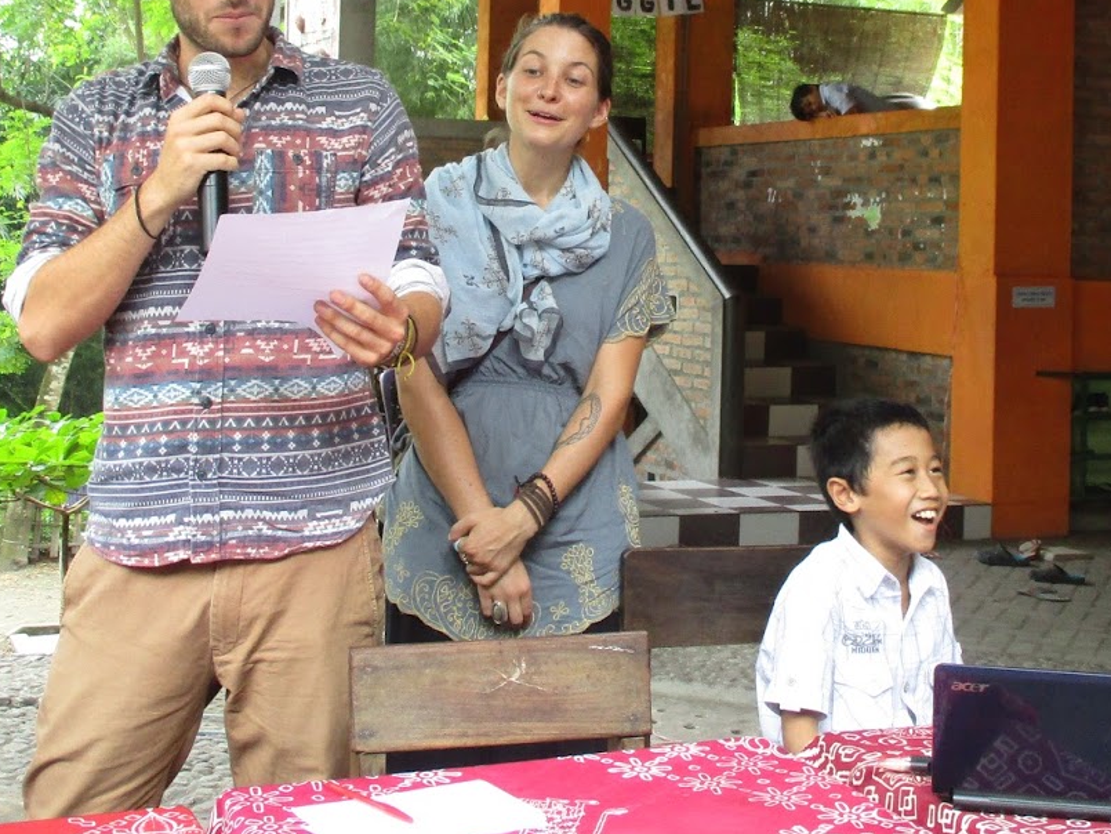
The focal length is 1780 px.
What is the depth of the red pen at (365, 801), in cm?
231.0
